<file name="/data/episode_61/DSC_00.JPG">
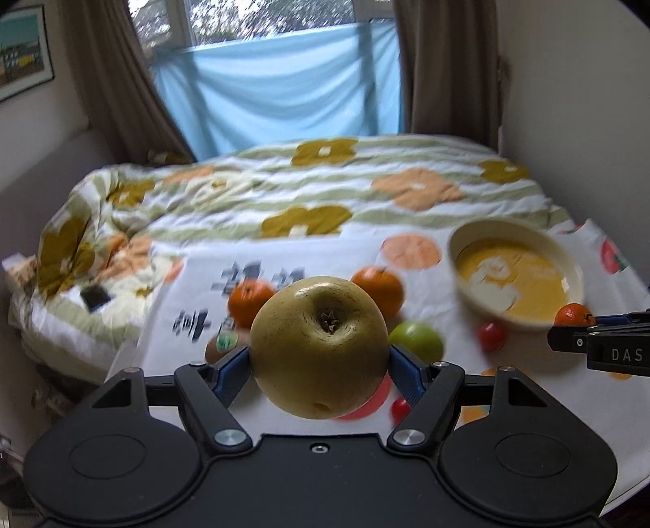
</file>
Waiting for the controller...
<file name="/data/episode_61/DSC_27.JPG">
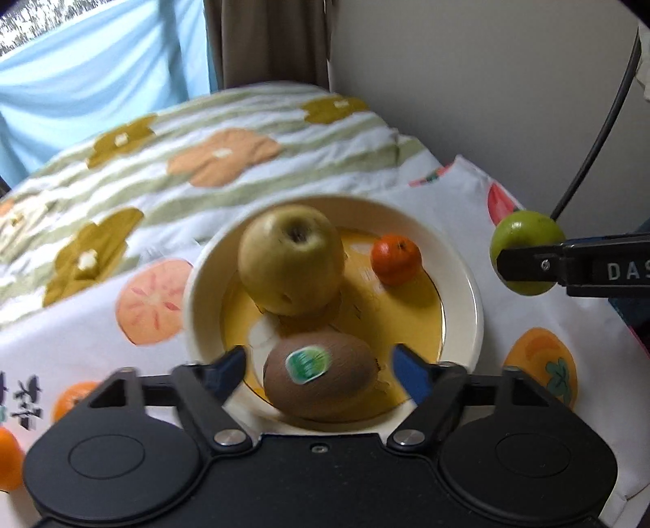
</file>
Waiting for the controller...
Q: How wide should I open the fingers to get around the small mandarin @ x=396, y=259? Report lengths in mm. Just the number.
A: 38
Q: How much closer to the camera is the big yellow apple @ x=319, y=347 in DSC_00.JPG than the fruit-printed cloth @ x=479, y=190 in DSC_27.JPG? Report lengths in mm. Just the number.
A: 176
